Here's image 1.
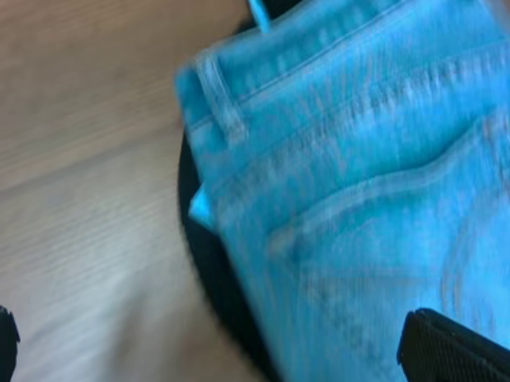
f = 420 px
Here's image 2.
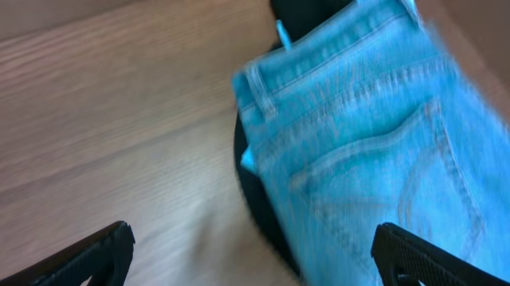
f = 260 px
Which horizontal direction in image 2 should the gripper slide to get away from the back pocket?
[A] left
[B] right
A
